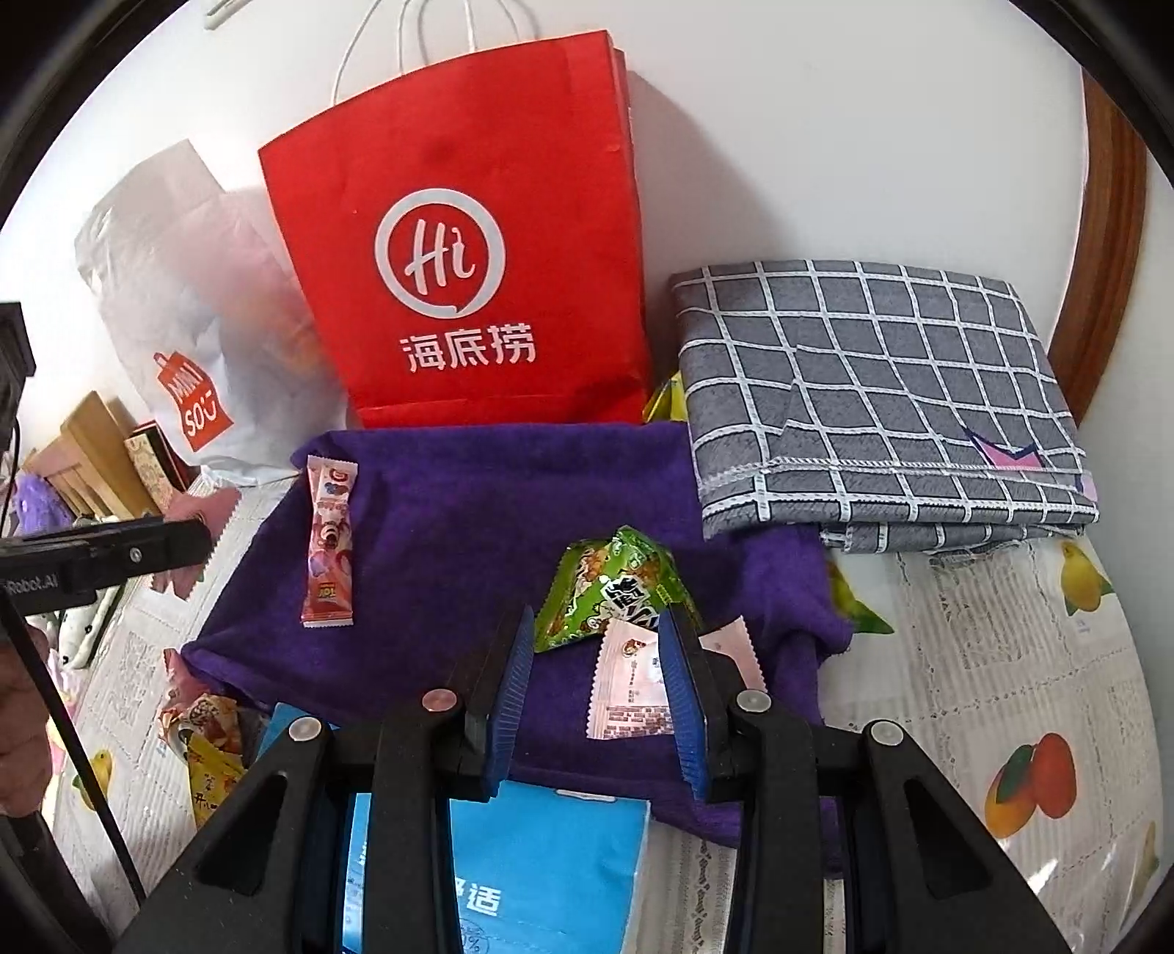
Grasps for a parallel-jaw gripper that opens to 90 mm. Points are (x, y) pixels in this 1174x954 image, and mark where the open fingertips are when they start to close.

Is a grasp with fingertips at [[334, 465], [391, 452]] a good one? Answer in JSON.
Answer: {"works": false, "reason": "misses"}

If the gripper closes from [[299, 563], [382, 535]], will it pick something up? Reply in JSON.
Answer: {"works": true}

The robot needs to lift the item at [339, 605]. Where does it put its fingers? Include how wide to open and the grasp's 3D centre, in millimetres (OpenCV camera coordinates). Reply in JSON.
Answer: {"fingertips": [[307, 554], [375, 522]], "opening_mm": 56, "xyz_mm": [-172, 26, 266]}

